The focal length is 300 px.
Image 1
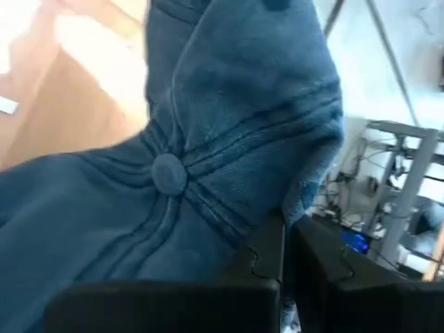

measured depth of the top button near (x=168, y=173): 11 cm
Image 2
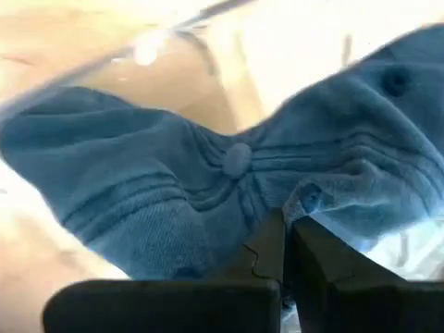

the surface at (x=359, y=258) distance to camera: 6 cm
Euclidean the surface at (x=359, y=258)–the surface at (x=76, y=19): 18 cm
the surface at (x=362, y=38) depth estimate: 27 cm
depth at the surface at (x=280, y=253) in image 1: 7 cm
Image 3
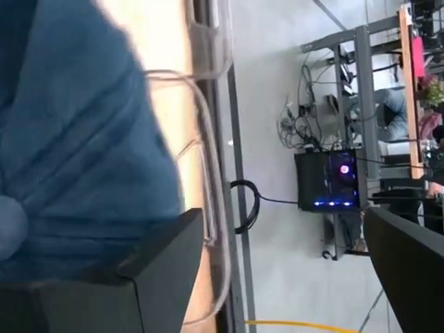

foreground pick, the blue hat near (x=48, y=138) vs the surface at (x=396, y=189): the blue hat near (x=48, y=138)
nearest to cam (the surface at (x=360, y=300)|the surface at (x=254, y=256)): the surface at (x=254, y=256)
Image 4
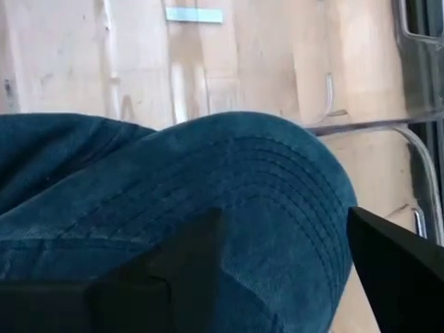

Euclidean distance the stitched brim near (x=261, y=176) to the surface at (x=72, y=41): 14 cm
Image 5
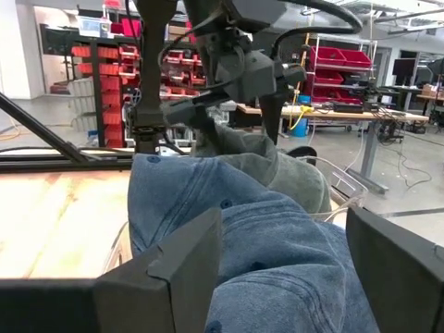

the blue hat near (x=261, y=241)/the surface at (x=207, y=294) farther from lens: the blue hat near (x=261, y=241)
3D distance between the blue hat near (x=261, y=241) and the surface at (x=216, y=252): 10 cm
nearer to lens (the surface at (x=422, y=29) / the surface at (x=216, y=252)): the surface at (x=216, y=252)
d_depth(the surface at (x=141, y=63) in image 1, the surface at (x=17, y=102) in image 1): 5 cm
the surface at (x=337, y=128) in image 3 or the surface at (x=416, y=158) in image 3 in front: the surface at (x=416, y=158) in image 3
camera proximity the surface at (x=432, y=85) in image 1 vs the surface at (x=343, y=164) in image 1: the surface at (x=343, y=164) in image 1
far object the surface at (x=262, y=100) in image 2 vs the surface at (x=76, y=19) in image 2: the surface at (x=262, y=100) in image 2
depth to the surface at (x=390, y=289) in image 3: 8 cm
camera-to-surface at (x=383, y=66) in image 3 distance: 276 cm
